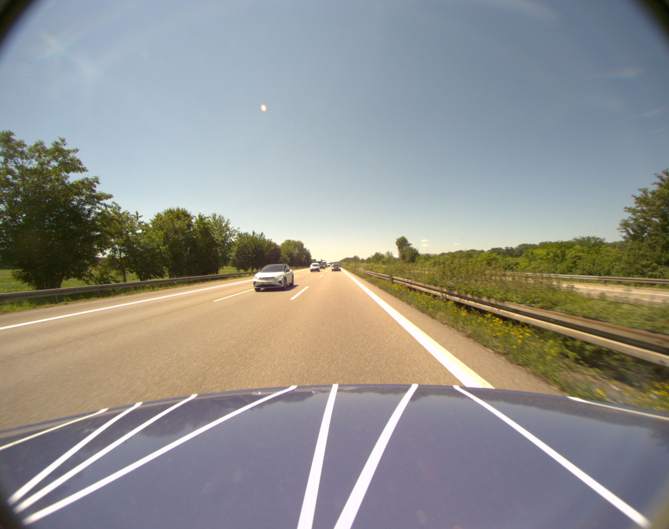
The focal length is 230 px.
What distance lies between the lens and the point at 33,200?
44.9ft

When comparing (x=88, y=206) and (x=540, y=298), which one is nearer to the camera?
(x=540, y=298)

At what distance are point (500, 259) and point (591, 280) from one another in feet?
48.1

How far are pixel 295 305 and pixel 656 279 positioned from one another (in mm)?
28431

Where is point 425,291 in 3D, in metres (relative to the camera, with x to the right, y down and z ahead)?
(3.23, 0.87, 8.47)

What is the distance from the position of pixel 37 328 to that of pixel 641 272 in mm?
36369

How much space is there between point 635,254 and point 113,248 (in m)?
44.3

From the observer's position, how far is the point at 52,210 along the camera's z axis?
14.4 meters

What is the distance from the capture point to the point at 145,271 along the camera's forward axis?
70.6 feet

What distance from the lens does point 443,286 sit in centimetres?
694

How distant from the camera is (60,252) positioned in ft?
47.9

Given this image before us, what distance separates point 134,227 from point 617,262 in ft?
150

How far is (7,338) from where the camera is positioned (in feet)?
20.0

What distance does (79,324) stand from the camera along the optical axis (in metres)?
7.44

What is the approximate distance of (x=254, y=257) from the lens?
170 feet

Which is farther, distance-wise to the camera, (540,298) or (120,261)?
(120,261)

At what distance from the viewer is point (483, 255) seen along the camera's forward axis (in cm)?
4231

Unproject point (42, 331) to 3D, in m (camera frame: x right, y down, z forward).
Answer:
(-8.35, 1.82, 6.68)

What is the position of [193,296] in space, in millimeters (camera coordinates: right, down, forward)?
(-8238, 1698, 13625)

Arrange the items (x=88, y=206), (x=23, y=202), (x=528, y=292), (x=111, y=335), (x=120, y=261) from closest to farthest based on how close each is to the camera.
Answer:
(x=528, y=292)
(x=111, y=335)
(x=23, y=202)
(x=88, y=206)
(x=120, y=261)

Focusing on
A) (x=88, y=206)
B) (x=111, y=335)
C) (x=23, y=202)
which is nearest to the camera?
(x=111, y=335)

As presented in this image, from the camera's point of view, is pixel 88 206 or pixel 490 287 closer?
pixel 490 287

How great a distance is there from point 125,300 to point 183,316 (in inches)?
315
